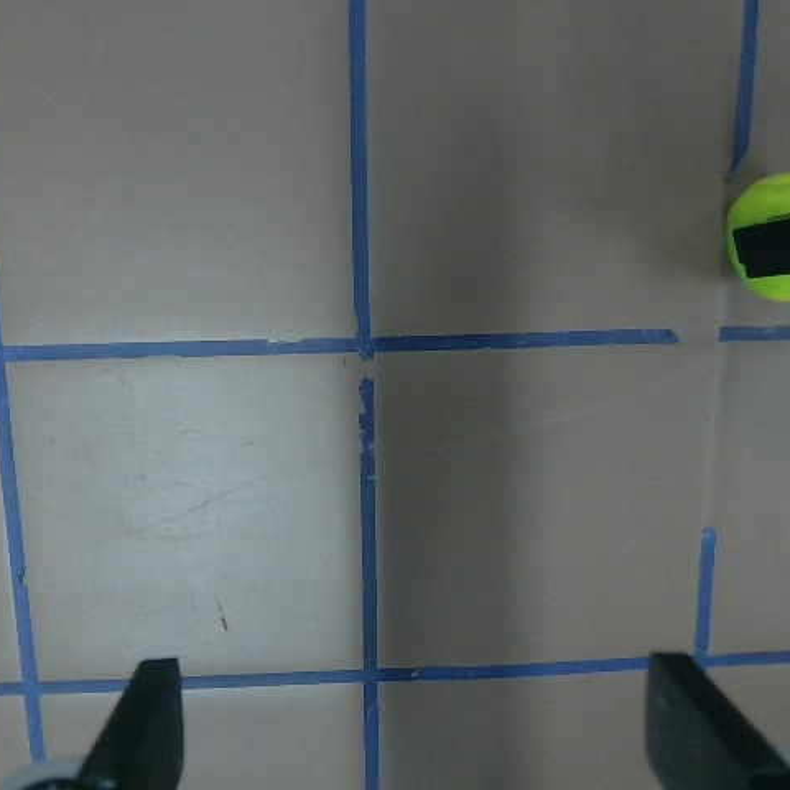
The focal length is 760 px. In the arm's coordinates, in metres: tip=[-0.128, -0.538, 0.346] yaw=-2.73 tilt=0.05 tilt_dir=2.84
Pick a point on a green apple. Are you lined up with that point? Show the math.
Green apple: at (785, 193)
Spot straight below the gripper: (350, 405)
Offset right in the picture ≈ 0.251 m
Offset up in the picture ≈ 0.126 m
Picture right, in the arm's axes = (cos(yaw), sin(yaw)) = (cos(-2.73), sin(-2.73)) = (-0.916, -0.400)
Picture up, in the arm's axes = (-sin(yaw), cos(yaw)) = (0.400, -0.916)
Move = offset right * picture right + offset up * picture up = 0.251 * (-0.916, -0.400) + 0.126 * (0.400, -0.916) = (-0.180, -0.216) m
Target = tip + move = (-0.128, -0.538) + (-0.180, -0.216) = (-0.308, -0.754) m
Distance to move = sqrt((-0.180)^2 + (-0.216)^2) = 0.281 m
Lined up (within 0.02 m)? 0.281 >= 0.02, so no
